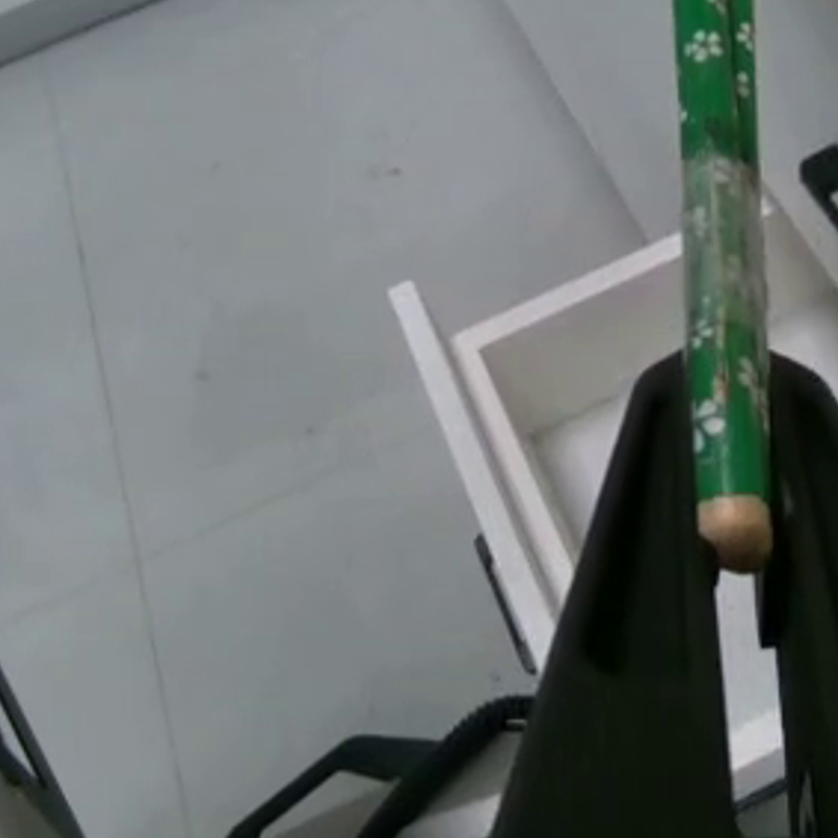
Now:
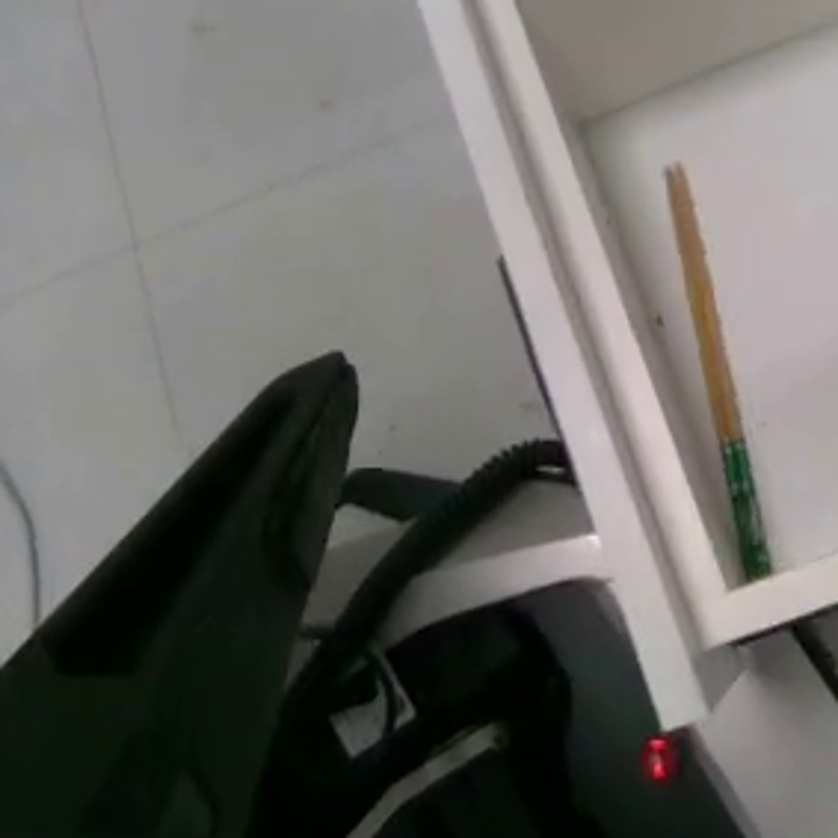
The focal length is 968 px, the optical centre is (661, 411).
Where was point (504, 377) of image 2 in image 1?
[471, 648]
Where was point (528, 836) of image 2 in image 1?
out of view
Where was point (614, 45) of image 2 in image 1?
[554, 379]
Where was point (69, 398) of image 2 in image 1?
[66, 707]
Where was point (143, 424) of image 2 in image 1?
[137, 726]
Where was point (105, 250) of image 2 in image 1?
[110, 567]
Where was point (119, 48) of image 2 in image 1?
[134, 395]
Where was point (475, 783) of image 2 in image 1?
out of view
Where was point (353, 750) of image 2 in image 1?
out of view
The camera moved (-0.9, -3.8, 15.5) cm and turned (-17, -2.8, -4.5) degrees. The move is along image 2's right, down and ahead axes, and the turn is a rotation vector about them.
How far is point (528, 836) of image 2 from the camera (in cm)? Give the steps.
Match in image 1: out of view, so can't triangulate
Estimated depth ≈ 65.0 cm
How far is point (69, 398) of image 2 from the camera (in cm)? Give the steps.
Match in image 1: (66, 707)
Lens distortion: small
Corrected for the turn = (66, 707) rotated by (17, 2.8, 4.5) degrees = (141, 365)
Parallax in x = 141 − 69 = 72 px
Pixels from centre = 141 − 661 = -520 px
Depth = (focal length × move right − pixels from centre × move ahead) / parallax = (968 × (-0.9) − (-520) × 15.5) / 72 = (-871.2 − (-8060)) / 72 = 7188.8 / 72 = 99.8 cm
